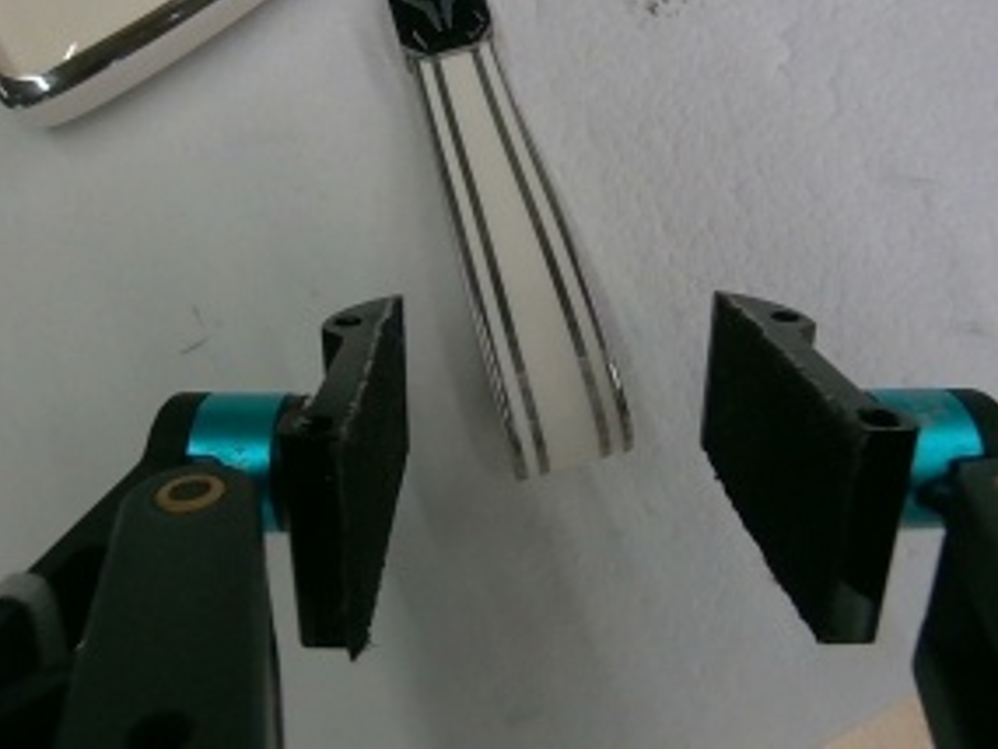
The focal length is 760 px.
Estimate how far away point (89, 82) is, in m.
0.13
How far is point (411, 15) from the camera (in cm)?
13.1
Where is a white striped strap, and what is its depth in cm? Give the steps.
Location: (527, 292)
Edge pixels: (457, 55), (580, 464)
Size in the image = sqrt((580 - 457)**2 + (464 - 55)**2) = 427 px
Real size ~ 7.1 cm
Depth = focal length * real size / size in the image = 760 * 7.1 / 427 = 12.6 cm
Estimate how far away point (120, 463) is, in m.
0.13
